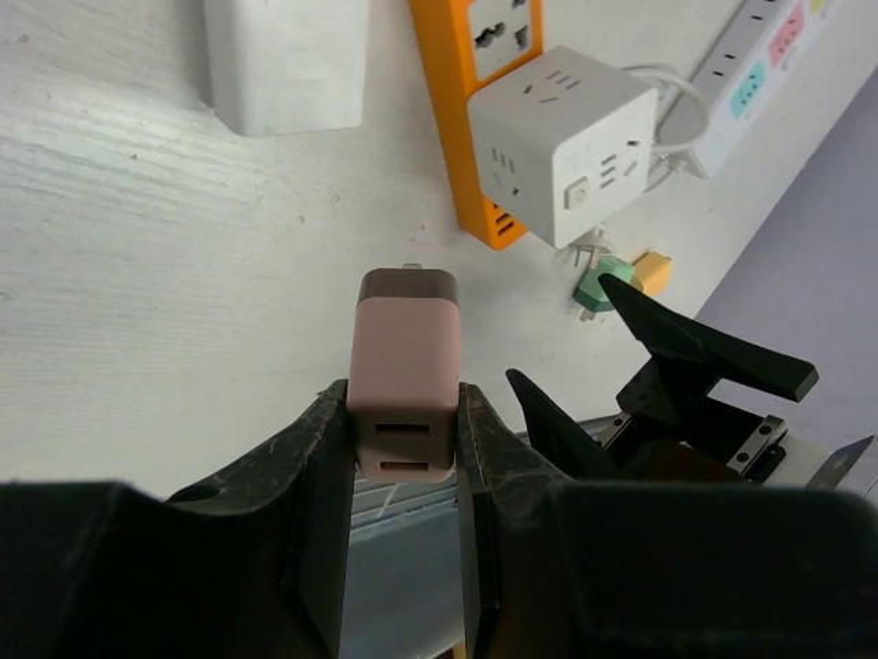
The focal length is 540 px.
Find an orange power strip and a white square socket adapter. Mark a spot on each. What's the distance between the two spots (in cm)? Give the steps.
Orange power strip: at (446, 40), depth: about 22.9 cm
White square socket adapter: at (563, 126), depth: about 21.7 cm
Gap in the image plane: about 6.3 cm
Depth gap = 22.9 - 21.7 = 1.2 cm
Distance = sqrt(gap in the image plane^2 + depth gap^2) = sqrt(6.3^2 + 1.2^2) = 6.4 cm
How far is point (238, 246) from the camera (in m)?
0.25
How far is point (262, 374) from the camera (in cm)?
31.2
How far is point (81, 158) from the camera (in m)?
0.19
